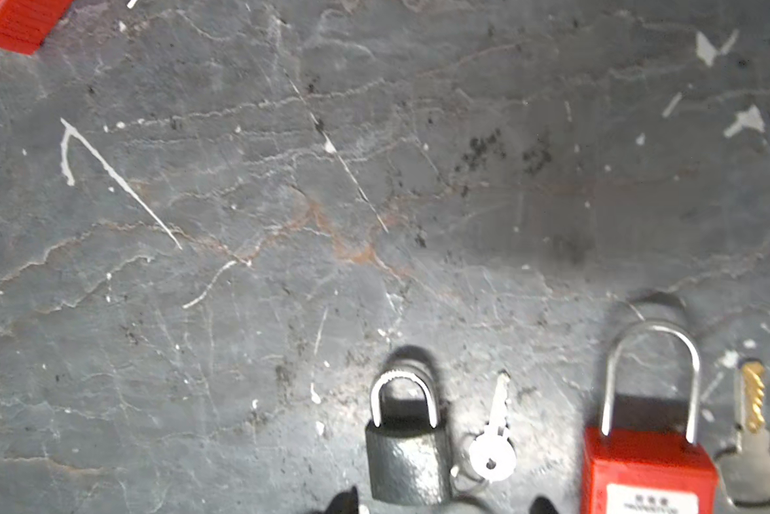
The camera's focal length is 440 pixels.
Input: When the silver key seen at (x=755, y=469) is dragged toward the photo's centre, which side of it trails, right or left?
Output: right
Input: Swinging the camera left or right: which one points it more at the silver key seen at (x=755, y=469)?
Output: right
